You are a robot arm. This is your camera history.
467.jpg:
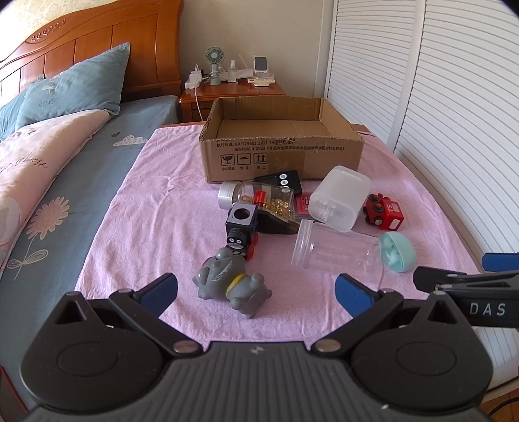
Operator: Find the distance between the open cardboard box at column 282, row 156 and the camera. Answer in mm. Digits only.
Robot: 349
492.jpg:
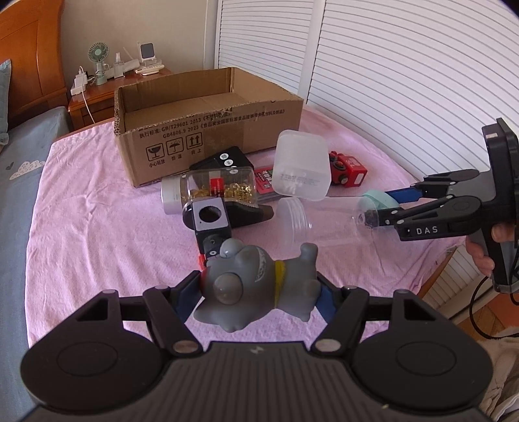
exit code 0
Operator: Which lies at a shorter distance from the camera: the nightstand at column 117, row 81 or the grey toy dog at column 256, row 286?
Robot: grey toy dog
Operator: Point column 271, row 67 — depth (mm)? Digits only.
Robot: 849
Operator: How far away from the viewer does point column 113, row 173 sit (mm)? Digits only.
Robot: 286
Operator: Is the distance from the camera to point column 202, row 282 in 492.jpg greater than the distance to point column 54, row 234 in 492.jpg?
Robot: No
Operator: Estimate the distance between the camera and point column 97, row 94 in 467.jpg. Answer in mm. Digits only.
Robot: 772
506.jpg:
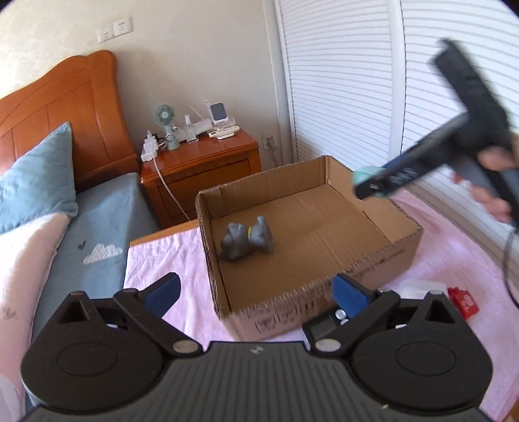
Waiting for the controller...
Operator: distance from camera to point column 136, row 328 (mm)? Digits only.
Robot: 69
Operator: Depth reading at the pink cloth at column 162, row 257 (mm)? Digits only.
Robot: 387
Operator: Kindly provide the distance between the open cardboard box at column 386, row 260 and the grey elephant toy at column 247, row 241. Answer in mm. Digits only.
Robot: 178
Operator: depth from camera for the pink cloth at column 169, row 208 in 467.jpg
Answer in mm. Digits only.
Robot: 336
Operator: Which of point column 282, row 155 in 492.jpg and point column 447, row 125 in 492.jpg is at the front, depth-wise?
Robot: point column 282, row 155 in 492.jpg
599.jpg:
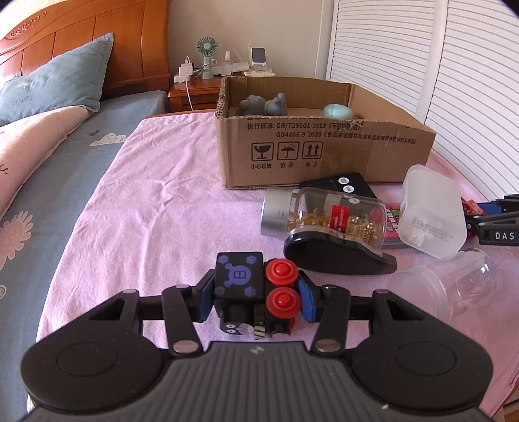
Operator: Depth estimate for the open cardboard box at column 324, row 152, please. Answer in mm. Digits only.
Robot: 223
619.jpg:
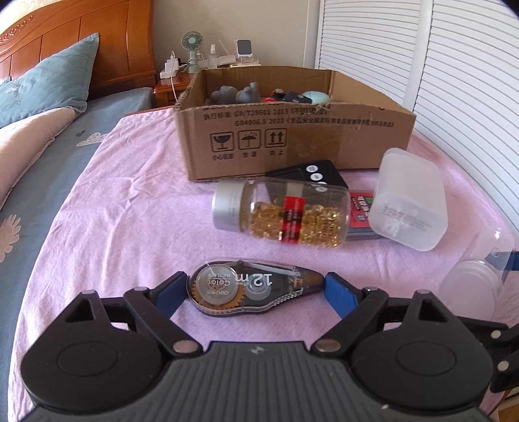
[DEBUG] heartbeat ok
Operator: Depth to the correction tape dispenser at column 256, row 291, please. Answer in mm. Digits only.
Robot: 136
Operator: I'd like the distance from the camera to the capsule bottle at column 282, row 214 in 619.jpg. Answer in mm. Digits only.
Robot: 153
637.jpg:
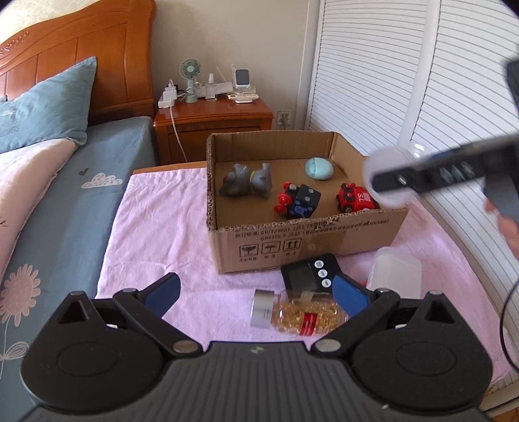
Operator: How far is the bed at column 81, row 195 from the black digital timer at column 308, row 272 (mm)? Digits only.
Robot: 584
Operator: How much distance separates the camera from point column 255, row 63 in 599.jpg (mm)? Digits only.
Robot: 917
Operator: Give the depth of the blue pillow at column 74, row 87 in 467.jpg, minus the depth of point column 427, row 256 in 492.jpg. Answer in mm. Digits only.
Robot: 502
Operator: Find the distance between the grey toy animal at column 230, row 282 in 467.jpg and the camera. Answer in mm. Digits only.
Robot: 214
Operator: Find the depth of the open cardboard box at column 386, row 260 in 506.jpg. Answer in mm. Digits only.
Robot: 238
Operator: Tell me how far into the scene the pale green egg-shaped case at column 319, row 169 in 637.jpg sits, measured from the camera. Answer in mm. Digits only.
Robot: 404
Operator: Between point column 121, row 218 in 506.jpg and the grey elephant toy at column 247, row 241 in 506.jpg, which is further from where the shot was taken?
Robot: point column 121, row 218 in 506.jpg
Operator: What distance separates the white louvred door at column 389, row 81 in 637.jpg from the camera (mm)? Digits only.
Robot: 643
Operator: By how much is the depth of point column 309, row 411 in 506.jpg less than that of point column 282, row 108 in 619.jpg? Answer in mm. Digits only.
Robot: 153
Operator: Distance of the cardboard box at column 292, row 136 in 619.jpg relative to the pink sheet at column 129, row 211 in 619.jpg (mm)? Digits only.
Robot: 166
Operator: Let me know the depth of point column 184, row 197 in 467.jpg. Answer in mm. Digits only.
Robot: 354
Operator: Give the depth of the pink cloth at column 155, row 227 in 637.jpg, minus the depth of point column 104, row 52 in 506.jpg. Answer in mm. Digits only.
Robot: -375
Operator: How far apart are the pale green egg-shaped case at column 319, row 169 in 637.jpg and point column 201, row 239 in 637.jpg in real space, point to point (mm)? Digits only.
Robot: 231
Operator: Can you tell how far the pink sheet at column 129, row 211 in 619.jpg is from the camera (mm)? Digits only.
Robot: 204
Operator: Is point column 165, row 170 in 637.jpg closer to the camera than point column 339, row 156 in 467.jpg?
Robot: No
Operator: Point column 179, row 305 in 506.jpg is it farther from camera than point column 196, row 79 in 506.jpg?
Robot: No
